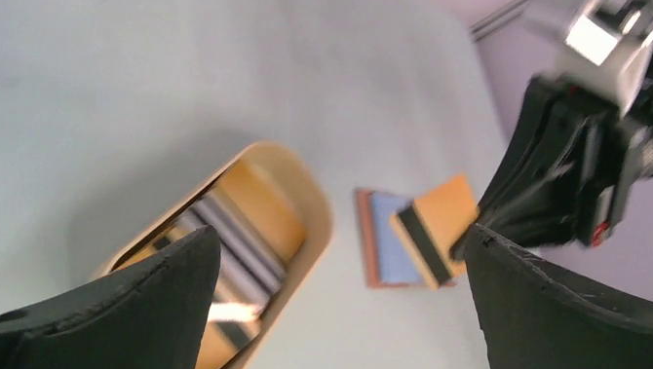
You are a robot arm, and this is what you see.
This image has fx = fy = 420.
> Give me the depth of the surface at (189,73).
352 mm
> I'd like to know the distance between the surface at (189,73) and the surface at (26,139).
133 mm
> What is the direct line distance between the surface at (571,83) and the surface at (573,10)?
52 mm
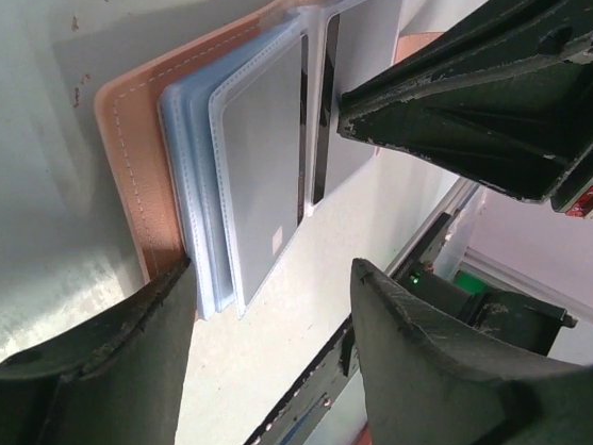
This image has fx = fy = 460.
> Give me the depth of the surface at (307,367).
368 mm
> I'd like to know the distance between the surface at (34,114) and the surface at (576,249).
759 mm
> What is the direct line distance between the surface at (319,35) and the surface at (464,211)?
483 mm
